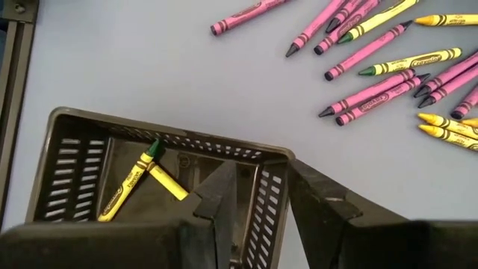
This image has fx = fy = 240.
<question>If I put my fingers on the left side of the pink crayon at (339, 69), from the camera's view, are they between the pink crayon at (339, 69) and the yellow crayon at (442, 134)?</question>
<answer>no</answer>
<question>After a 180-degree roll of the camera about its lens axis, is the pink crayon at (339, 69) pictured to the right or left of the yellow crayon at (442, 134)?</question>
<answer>right</answer>
